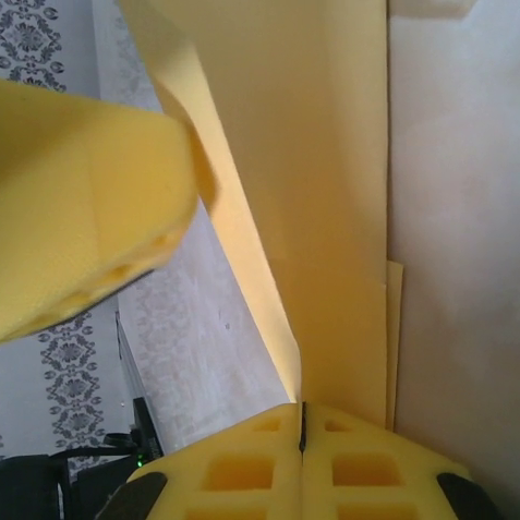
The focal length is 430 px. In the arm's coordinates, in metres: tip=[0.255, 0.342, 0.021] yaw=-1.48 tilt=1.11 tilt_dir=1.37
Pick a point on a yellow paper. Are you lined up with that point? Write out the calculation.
Yellow paper: at (276, 80)
Spot straight below the gripper: (347, 413)
Error right in the image ≈ 0.008 m (measured parallel to the ground, though from here the point appears left of the landing spot)
Error up in the image ≈ 0.069 m
Image right, in the arm's axes = (cos(yaw), sin(yaw)) = (cos(-1.48), sin(-1.48)) = (0.091, -0.996)
Image up, in the arm's axes = (-sin(yaw), cos(yaw)) = (0.996, 0.091)
Move = error right × image right + error up × image up = 0.008 × (0.091, -0.996) + 0.069 × (0.996, 0.091) = (0.069, -0.002) m
Goal = tip + move = (0.255, 0.342) + (0.069, -0.002) = (0.324, 0.340) m
Distance to move = √(0.069² + (-0.002)²) = 0.069 m
Lined up (within 0.02 m)? 0.069 ≥ 0.02, so no
